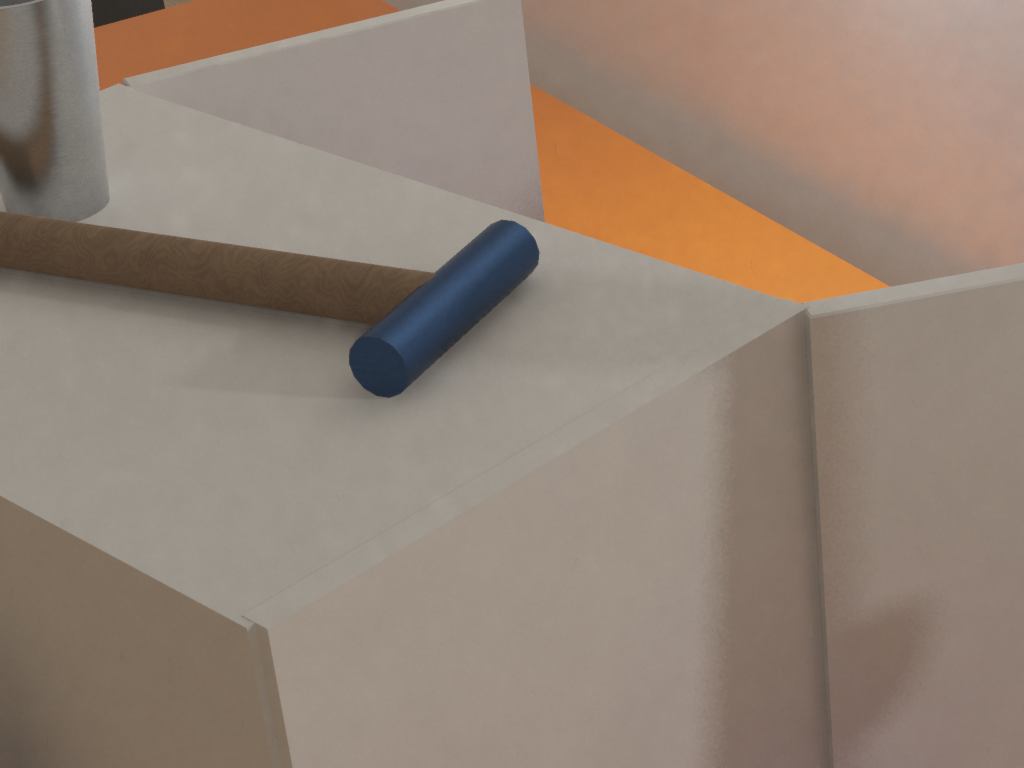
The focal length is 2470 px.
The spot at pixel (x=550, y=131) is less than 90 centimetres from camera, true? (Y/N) N
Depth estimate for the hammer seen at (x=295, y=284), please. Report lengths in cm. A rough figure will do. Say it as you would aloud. One hundred two centimetres
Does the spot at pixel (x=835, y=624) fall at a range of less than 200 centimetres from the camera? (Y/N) Y
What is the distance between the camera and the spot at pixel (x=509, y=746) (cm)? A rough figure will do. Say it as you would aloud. Ninety-four centimetres
